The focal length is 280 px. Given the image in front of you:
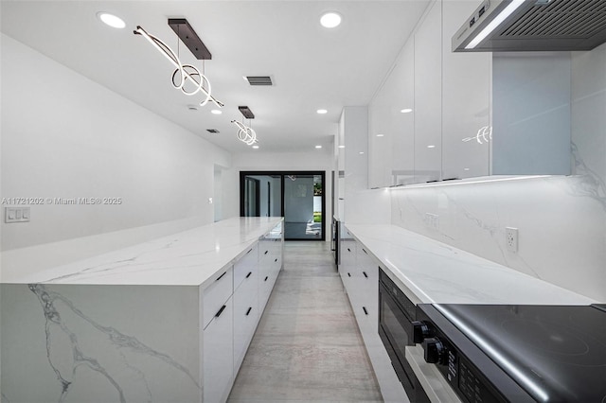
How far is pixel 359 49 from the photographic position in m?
2.34

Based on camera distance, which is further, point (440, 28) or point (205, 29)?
point (205, 29)

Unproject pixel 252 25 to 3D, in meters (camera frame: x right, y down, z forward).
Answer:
(-0.36, -1.26, 2.02)

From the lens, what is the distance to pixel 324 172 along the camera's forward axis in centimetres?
807

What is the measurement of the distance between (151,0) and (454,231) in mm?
2531

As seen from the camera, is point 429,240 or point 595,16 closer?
point 595,16

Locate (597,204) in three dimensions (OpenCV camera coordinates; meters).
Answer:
(1.06, 0.01, 1.02)

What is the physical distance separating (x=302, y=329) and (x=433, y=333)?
6.84ft

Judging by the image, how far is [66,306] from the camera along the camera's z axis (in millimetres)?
1234

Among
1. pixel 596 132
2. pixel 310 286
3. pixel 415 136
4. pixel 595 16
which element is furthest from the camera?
pixel 310 286

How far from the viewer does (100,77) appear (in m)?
3.00

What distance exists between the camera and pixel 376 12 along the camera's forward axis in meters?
1.88

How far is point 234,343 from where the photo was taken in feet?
6.01

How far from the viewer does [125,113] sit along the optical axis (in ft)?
12.1

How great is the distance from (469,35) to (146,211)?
4.23 metres

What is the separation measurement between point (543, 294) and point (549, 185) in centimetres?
47

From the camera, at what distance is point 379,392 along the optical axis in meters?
1.89

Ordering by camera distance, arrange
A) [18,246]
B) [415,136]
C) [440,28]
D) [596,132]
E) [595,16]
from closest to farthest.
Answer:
1. [595,16]
2. [596,132]
3. [440,28]
4. [415,136]
5. [18,246]

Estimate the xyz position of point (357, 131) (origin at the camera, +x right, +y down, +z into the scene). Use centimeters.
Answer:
(74, -94, 383)

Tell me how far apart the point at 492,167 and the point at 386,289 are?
83cm

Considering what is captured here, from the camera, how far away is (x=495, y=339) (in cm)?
74

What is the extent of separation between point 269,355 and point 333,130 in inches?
157

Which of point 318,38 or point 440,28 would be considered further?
point 318,38
